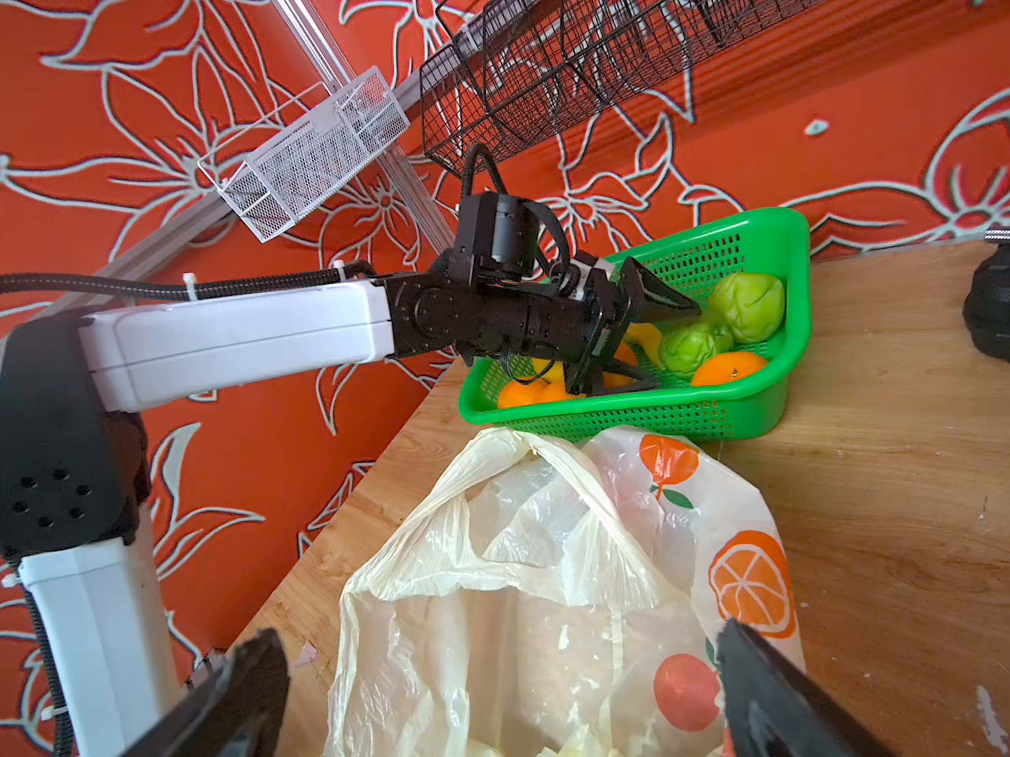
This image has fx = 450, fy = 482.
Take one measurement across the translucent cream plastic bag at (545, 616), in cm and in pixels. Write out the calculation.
True span ≈ 28.0 cm
Opposite edges: (341, 616), (795, 616)
Apparent span = 795 − 341 = 454 px
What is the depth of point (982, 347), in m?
0.349
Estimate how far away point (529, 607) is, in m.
0.421
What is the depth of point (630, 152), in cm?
60.3
